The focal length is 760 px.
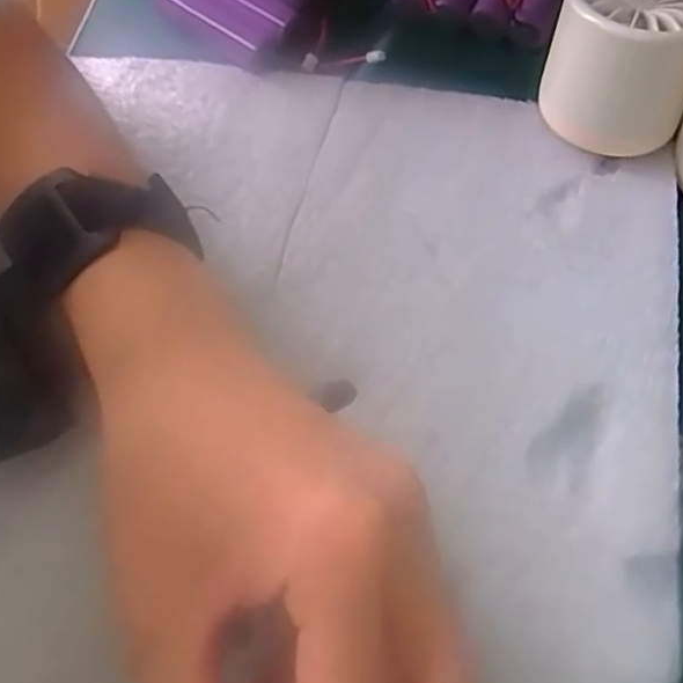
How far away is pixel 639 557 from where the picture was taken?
242mm

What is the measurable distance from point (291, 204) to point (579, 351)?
12.2cm

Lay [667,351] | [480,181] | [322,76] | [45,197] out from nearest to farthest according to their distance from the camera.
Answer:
[45,197], [667,351], [480,181], [322,76]

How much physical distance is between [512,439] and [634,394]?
45mm

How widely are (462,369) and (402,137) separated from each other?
0.102 metres

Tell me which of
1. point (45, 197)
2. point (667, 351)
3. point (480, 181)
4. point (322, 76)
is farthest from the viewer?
point (322, 76)

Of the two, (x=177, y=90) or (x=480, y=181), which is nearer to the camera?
(x=480, y=181)

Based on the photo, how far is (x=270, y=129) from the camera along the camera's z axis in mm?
312

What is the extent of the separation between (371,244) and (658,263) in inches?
4.18

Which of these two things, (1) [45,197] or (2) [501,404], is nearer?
(1) [45,197]

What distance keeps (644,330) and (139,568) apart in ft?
0.586

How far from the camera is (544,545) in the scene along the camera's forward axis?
0.245m

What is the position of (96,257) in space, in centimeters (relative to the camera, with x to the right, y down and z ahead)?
(-7.1, -2.5, 22.6)

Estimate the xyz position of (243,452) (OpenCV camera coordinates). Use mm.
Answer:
(-23, 25, 191)

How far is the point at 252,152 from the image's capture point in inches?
12.13

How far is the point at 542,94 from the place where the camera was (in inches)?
11.27

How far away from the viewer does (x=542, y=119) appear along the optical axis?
0.965 feet

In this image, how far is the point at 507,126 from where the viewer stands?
30.1cm

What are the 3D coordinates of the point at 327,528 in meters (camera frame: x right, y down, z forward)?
(-0.003, 0.041, 0.179)

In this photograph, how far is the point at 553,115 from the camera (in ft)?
0.934

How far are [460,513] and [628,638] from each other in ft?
0.193

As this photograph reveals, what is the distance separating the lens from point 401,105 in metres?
0.312

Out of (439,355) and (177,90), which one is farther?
(177,90)
